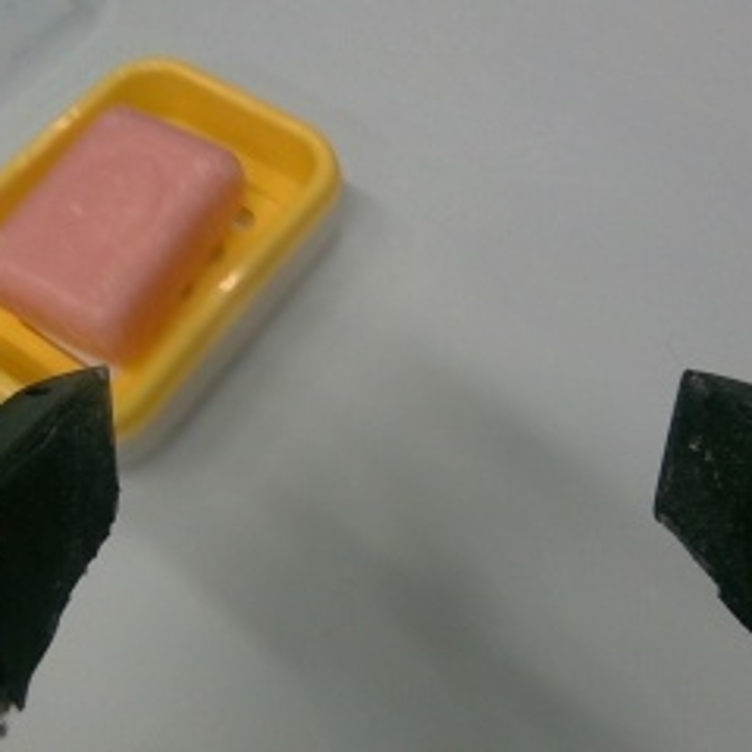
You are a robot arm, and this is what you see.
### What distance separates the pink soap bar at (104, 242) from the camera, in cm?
19.8 centimeters

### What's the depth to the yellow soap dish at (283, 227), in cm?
20.8 centimeters

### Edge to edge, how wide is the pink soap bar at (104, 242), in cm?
7.7 centimeters

